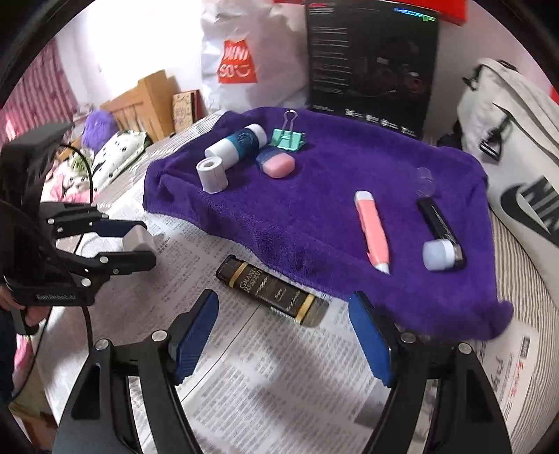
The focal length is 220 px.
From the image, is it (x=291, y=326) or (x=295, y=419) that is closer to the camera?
(x=295, y=419)

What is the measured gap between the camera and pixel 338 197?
0.202 meters

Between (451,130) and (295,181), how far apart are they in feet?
1.129

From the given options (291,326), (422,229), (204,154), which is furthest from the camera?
(204,154)

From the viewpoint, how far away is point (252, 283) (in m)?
0.149

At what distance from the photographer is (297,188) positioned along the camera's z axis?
214 mm

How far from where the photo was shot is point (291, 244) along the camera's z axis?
0.137m

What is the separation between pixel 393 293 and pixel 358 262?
2.9 centimetres

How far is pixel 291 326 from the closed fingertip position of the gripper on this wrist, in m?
0.026

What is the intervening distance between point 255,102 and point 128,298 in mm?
361

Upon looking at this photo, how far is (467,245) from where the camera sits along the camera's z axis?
14.6 centimetres

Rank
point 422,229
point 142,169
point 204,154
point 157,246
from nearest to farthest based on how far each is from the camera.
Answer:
point 422,229, point 157,246, point 204,154, point 142,169

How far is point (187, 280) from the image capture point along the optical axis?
16.5 cm

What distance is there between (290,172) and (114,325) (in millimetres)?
235

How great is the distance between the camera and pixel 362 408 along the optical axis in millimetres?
96

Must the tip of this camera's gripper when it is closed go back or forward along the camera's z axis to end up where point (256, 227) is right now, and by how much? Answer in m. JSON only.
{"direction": "forward", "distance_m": 0.018}

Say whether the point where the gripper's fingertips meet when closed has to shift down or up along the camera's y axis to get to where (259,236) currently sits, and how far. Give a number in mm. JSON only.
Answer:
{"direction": "up", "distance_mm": 37}

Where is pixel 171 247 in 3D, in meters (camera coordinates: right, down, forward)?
(-0.110, 0.009, 0.189)

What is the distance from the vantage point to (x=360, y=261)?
121 millimetres

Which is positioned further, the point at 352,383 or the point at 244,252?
the point at 244,252

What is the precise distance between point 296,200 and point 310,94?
10.19 inches

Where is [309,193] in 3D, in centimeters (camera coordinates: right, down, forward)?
(2.5, -4.3, 20.8)

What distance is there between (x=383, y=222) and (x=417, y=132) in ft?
0.706

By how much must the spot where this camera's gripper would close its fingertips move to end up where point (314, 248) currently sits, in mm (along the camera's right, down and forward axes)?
(17, -30, 1)

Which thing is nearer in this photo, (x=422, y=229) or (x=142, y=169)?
(x=422, y=229)

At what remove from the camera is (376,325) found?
8.0 centimetres

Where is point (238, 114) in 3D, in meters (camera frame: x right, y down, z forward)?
(-0.065, -0.176, 0.267)
